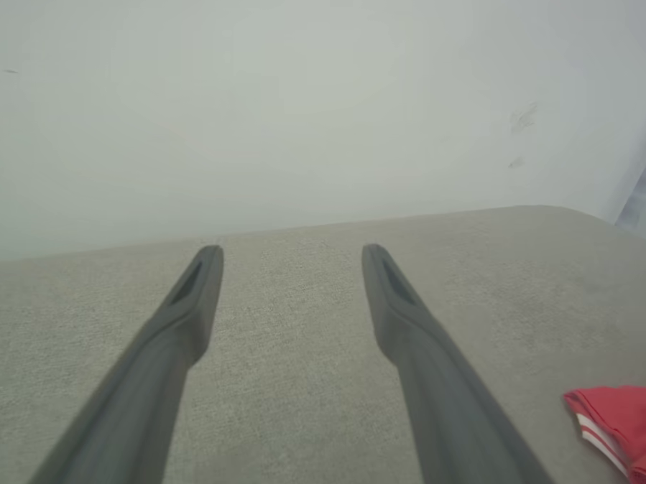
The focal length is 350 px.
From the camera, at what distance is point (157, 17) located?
40.2cm

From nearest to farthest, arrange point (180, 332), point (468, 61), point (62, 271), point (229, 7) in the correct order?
point (180, 332)
point (62, 271)
point (229, 7)
point (468, 61)

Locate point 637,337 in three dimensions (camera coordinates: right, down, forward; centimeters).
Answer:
(27.1, 8.2, 30.9)

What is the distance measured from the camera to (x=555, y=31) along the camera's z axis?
62.4 cm

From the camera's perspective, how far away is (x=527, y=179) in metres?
0.789

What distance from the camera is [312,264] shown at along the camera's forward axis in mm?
356

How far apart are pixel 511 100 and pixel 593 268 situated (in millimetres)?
400

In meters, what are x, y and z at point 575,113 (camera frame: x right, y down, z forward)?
(0.526, -0.269, 0.736)

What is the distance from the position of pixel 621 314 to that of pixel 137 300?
435 millimetres

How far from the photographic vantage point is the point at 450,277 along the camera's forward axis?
1.176 ft

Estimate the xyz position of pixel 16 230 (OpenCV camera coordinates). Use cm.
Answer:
(-41.9, -1.6, 45.3)

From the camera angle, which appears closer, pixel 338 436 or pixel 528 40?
pixel 338 436

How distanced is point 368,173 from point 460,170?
0.675 ft

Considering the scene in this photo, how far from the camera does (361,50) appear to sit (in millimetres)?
517

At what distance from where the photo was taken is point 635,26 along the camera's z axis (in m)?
0.678

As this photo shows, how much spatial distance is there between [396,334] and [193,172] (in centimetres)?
49.2

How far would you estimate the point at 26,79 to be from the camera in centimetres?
38.2

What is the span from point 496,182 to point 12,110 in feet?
2.721

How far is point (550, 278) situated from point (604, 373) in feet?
0.409

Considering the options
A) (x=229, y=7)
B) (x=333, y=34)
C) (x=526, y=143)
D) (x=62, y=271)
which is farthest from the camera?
(x=526, y=143)

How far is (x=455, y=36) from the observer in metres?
0.564

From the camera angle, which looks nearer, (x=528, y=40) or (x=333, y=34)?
(x=333, y=34)
